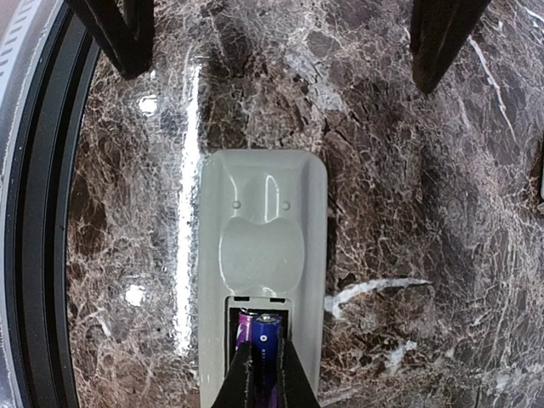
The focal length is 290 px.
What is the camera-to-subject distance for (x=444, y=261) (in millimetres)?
116

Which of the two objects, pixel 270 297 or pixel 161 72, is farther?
pixel 161 72

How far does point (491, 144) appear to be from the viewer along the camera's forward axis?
0.119m

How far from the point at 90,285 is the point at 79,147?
7.3 centimetres

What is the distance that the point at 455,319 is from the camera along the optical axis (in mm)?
112

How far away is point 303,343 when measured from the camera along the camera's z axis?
0.323 ft

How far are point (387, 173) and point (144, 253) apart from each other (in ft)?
0.380

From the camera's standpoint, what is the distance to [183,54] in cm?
13.5

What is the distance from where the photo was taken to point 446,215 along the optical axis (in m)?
0.118

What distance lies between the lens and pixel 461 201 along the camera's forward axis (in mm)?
118

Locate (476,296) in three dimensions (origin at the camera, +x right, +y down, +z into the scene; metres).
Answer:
(0.105, 0.045, 0.113)

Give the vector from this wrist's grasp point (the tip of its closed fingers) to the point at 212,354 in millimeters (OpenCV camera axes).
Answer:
(-20, 5, 6)

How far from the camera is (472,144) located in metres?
0.120

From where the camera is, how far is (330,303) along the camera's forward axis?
0.118 m

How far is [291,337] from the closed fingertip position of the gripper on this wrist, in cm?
1.1

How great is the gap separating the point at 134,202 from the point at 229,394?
3.85 inches

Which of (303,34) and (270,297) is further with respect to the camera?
(303,34)

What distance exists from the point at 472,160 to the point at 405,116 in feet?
0.138

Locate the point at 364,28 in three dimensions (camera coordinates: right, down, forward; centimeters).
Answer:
(5.3, -9.4, 13.0)

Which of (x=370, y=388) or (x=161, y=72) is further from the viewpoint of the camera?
(x=161, y=72)

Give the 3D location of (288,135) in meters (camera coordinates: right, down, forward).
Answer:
(0.011, -0.031, 0.126)

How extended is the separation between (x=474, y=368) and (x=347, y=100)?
0.154 meters

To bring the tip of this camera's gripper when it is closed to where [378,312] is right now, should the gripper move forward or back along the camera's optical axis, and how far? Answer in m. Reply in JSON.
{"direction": "forward", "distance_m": 0.023}

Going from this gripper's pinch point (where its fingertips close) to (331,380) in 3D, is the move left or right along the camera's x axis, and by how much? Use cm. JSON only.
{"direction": "right", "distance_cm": 3.1}

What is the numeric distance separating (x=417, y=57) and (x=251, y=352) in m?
0.106
